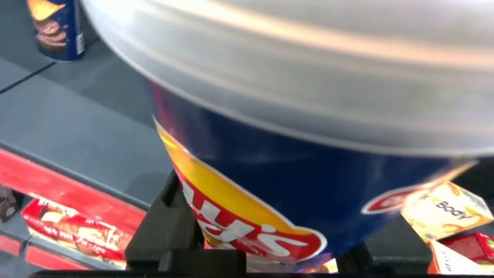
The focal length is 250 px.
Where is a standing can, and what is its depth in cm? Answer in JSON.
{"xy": [56, 28], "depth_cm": 34.9}
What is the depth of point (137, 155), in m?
0.342
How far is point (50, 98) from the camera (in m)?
0.343
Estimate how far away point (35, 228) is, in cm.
55.8
